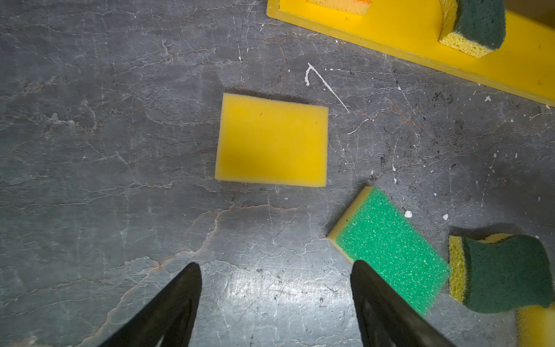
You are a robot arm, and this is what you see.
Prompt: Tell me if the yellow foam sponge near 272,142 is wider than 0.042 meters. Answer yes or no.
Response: Yes.

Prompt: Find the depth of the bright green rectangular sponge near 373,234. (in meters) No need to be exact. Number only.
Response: 0.19

